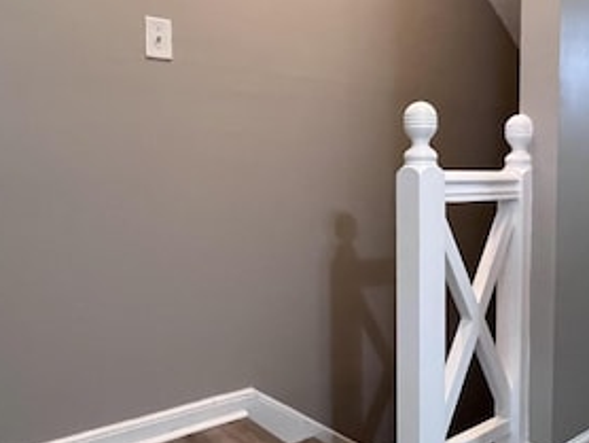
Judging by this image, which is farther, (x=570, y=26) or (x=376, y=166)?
(x=376, y=166)

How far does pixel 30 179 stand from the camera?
1524 mm

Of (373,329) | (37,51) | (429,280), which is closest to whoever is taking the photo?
(429,280)

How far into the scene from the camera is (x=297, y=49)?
1.87 m

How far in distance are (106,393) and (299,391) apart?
0.63m

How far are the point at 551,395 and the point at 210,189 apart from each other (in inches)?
45.3

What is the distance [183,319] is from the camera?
5.70 ft

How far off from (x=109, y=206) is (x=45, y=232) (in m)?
0.16

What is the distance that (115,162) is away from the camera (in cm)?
162

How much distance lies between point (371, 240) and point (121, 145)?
0.97 m

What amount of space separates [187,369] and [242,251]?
391 mm

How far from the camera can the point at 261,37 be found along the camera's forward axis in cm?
180

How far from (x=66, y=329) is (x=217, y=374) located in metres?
0.46

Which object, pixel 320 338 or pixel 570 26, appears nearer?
pixel 570 26

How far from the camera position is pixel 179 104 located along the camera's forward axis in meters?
1.69

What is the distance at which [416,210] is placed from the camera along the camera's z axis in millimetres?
1163

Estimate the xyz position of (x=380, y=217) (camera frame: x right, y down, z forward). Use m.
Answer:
(0.36, -0.02, 2.13)

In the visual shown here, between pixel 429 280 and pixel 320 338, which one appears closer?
pixel 429 280

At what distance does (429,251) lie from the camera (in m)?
1.18

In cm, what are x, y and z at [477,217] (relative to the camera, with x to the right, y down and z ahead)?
(88, -2, 245)

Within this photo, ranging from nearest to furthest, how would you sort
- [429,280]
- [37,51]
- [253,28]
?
[429,280]
[37,51]
[253,28]

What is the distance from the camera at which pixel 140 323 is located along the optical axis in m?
1.68

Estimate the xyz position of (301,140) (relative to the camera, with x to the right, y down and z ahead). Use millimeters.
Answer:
(45, -285, 1907)
